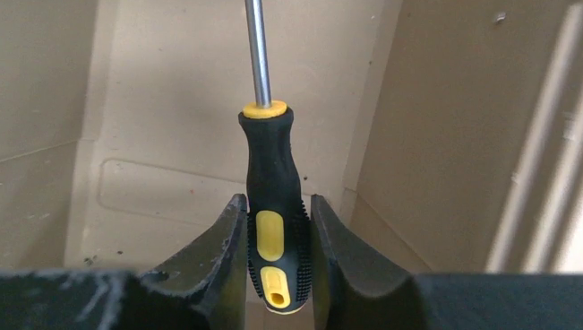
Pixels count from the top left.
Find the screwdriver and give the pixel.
272,197
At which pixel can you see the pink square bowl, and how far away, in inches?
I don't see a pink square bowl.
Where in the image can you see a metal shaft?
251,18
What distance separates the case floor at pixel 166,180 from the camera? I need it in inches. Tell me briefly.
10.7 inches, roughly.
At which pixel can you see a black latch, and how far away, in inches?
This photo doesn't show any black latch.
